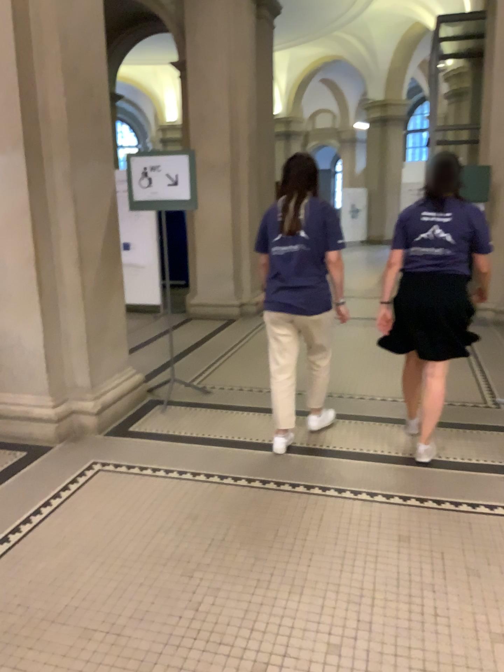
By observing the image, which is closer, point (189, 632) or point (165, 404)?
point (189, 632)

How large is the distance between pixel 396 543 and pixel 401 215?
1.72 metres

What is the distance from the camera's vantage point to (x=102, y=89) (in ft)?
12.5

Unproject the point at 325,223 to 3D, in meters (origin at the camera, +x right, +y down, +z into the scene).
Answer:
(0.41, -0.58, 3.11)

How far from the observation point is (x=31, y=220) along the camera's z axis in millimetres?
3416

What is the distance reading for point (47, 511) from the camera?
2.76 m

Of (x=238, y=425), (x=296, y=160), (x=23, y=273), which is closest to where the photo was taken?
(x=296, y=160)

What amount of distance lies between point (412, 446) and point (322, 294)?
3.60ft

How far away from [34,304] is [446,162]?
2.55 metres

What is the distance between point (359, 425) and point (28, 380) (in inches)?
85.6

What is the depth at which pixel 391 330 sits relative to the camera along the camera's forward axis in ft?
10.6

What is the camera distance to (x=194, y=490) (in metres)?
2.93

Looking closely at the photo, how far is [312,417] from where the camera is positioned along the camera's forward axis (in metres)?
3.60

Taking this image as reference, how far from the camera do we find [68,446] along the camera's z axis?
3.52 meters

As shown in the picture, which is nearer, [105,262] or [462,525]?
[462,525]

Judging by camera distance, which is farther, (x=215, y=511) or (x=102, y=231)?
(x=102, y=231)

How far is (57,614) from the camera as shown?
6.74 feet

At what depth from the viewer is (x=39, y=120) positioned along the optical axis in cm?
333

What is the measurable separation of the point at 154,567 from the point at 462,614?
1.18 m

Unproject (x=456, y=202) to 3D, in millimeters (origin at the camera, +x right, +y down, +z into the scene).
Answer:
(1102, -677, 3025)

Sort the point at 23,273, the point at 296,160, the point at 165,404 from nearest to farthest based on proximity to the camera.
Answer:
1. the point at 296,160
2. the point at 23,273
3. the point at 165,404

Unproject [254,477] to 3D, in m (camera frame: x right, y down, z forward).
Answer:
(0.02, 0.81, 3.06)

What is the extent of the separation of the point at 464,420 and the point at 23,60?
354 centimetres
